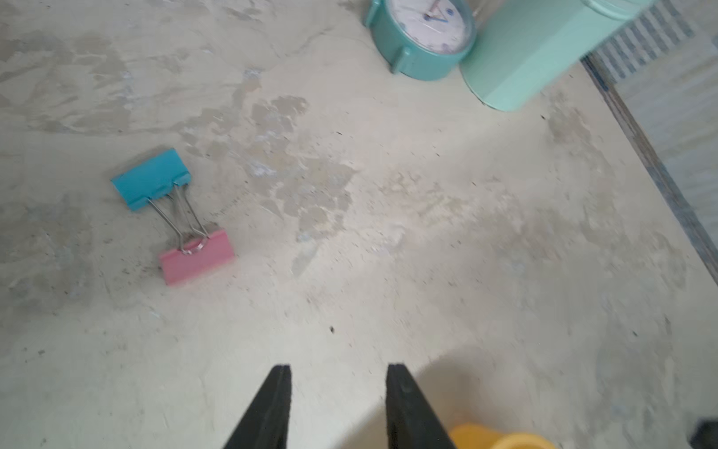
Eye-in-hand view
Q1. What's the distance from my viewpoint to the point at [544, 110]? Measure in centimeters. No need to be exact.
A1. 43 centimeters

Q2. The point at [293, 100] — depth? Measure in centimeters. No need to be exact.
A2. 30 centimeters

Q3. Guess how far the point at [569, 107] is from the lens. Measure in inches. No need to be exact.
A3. 18 inches

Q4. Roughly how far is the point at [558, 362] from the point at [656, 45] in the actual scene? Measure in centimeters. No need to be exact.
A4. 45 centimeters

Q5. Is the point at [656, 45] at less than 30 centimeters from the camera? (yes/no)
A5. no

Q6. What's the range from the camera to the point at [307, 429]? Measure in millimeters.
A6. 235 millimeters

